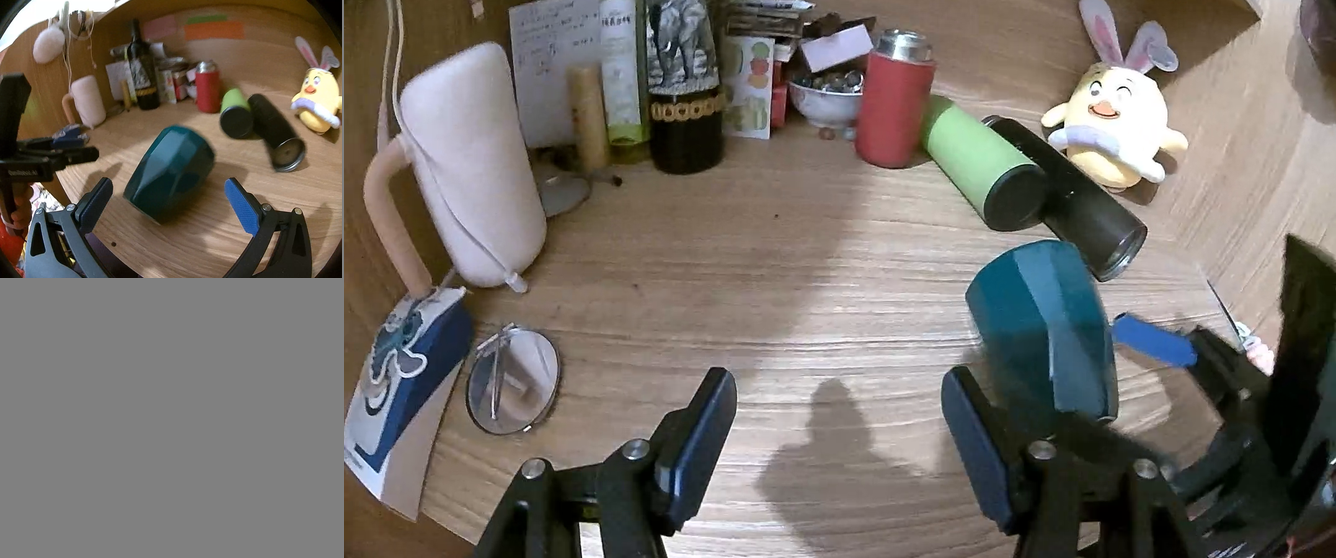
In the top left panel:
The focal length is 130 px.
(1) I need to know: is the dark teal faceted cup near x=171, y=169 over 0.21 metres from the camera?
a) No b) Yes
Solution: a)
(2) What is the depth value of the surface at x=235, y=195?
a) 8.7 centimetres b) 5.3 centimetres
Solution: a)
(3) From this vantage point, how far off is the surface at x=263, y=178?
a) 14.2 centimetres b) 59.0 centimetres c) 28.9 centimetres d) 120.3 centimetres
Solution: a)
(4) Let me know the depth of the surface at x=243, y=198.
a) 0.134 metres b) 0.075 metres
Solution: b)
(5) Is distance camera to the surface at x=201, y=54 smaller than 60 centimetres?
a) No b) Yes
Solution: b)
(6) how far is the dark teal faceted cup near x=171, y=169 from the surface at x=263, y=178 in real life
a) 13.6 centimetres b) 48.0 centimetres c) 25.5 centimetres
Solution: a)
